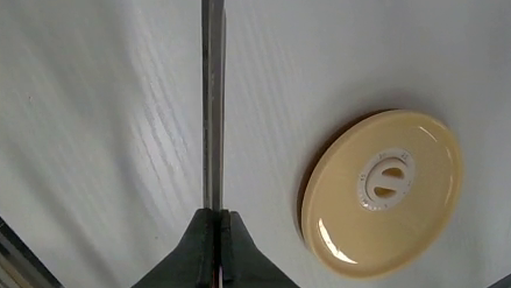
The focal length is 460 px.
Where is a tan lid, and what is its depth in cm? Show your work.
Position in the image: (383, 187)
Opposite edges: (318, 257), (446, 128)
Size in the image = √((446 - 318)² + (257 - 128)²) = 182 px
True size ≈ 11.1 cm
Depth = focal length × true size / size in the image = 460 × 11.1 / 182 = 28.1 cm
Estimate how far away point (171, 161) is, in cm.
23.9
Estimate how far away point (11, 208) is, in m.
0.220
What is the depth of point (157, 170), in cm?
23.8
